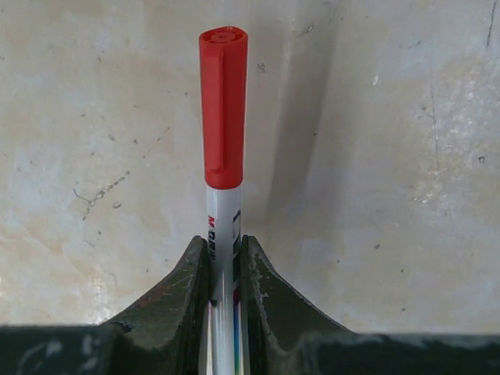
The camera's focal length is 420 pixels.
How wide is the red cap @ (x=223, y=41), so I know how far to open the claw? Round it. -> 1 centimeter, roughly.
